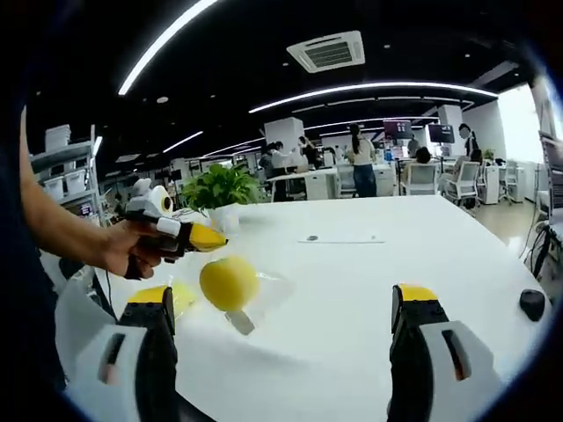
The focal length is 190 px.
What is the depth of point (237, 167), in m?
0.851
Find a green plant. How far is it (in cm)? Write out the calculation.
Position in the image: (222, 186)
Endpoints: (216, 163), (223, 206)
Size in pixels = √((223 - 216)² + (206 - 163)²) = 44 px
Actual size ≈ 19.7 cm
Distance from the camera = focal length × actual size / size in pixels = 190 × 19.7 / 44 = 85.1 cm
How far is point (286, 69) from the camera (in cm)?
265.7
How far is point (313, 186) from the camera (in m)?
3.383
